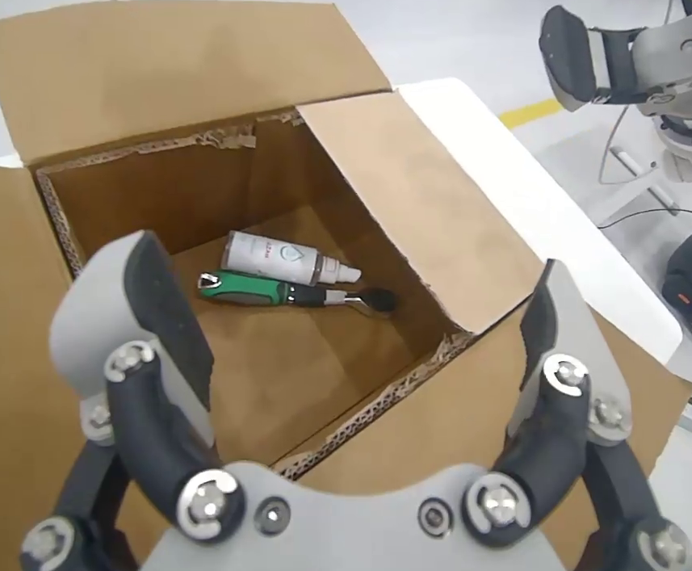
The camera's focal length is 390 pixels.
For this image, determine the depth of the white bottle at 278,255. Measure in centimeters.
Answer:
37.9
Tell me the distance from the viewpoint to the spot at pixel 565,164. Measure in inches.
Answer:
76.6
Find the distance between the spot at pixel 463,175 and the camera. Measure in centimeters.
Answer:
33.1
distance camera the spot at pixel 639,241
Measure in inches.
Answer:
69.5
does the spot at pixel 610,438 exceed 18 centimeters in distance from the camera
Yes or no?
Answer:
no
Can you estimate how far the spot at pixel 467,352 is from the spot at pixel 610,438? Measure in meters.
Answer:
0.171
